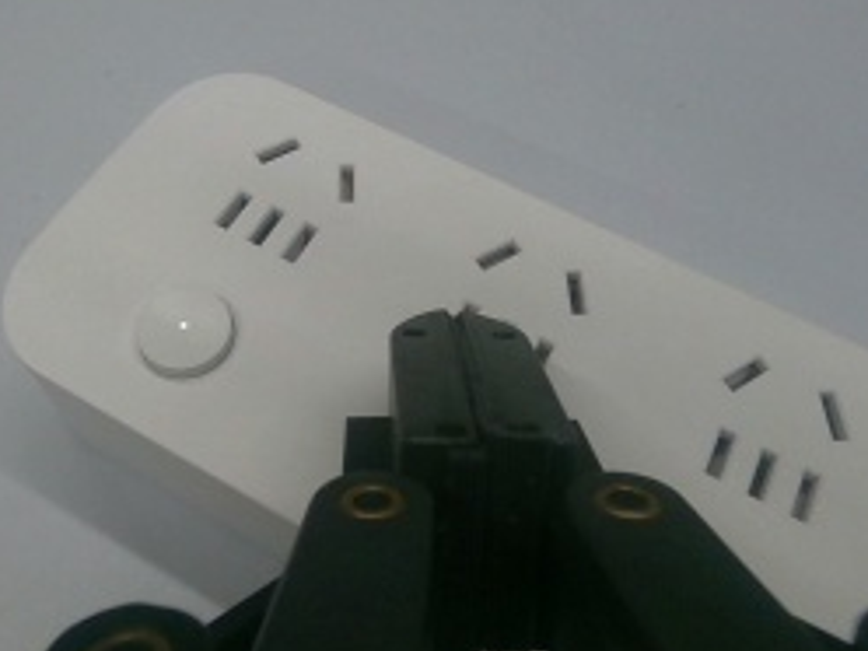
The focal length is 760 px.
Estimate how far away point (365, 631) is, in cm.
5.6
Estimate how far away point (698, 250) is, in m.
0.165
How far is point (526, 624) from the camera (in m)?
0.078
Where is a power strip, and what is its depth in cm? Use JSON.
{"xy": [327, 246], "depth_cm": 12.4}
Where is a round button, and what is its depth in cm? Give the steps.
Location: (183, 334)
Endpoints: (138, 334), (236, 334)
Size in pixels = 236 - 138 = 98 px
Real size: about 1.5 cm
Depth = focal length * real size / size in pixels = 760 * 1.5 / 98 = 11.6 cm
